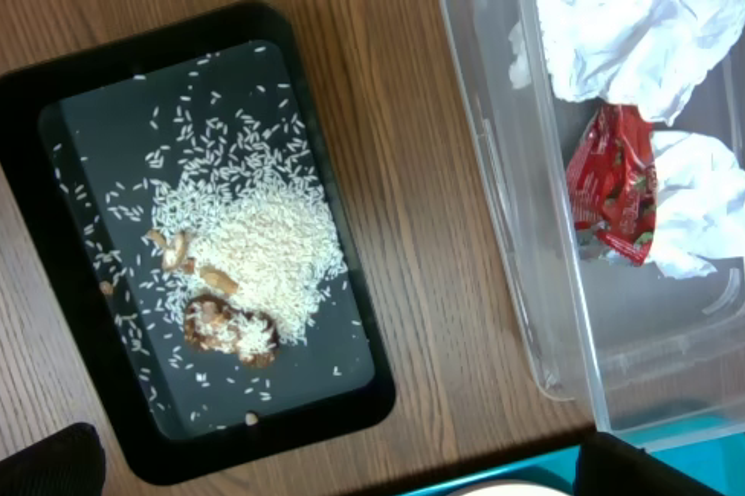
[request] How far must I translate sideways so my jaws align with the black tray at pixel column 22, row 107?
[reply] left: 19.6 centimeters
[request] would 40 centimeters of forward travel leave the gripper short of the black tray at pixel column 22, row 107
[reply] no
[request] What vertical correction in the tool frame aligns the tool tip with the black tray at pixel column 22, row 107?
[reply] up: 3.3 centimeters
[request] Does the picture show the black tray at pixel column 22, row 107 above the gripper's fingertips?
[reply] yes
